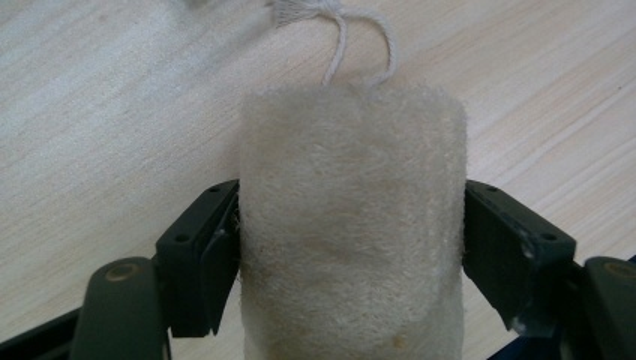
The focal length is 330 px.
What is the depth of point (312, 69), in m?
0.11
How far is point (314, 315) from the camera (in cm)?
7.4
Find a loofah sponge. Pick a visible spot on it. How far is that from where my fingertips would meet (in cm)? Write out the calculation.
Where the fingertips would meet: pixel (345, 201), depth ≈ 11.4 cm
Loofah sponge: pixel (354, 150), depth ≈ 7.0 cm
Forward = object depth - fingertip depth = 7.0 - 11.4 = -4.4 cm
Right of the fingertips ≈ -0.2 cm
Down from the fingertips ≈ -1.4 cm
Straight-line distance = sqrt(forward^2 + right^2 + down^2) = sqrt((-4.4)^2 + (-0.2)^2 + (-1.4)^2) = 4.6 cm
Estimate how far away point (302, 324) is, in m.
0.07
